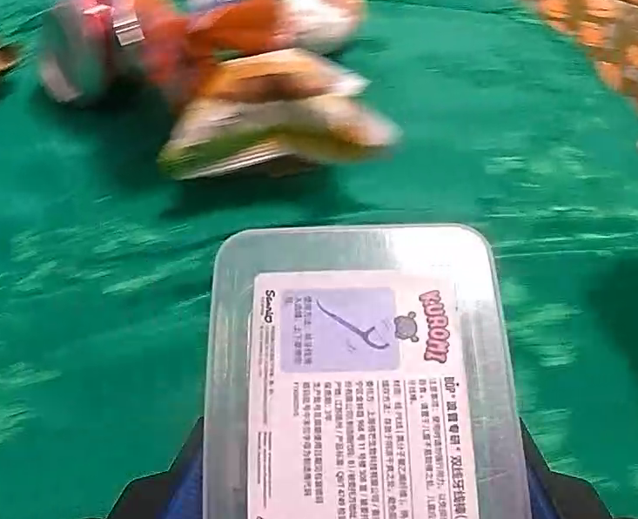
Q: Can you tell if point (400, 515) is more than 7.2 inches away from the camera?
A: no
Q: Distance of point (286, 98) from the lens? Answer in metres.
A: about 0.195 metres
